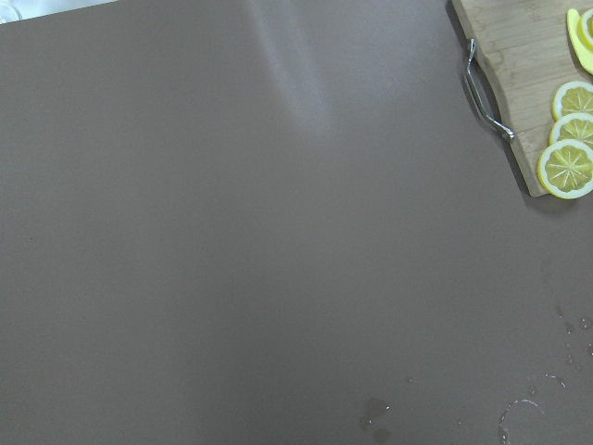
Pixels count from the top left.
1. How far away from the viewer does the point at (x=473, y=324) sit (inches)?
16.0 inches
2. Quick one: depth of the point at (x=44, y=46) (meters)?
0.444 meters
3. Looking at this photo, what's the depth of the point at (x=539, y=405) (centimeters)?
39.4 centimeters
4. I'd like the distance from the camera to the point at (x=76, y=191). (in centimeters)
41.6 centimeters
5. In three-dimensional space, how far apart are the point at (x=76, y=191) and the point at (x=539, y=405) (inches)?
18.9 inches
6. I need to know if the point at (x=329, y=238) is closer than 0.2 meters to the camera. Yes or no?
no
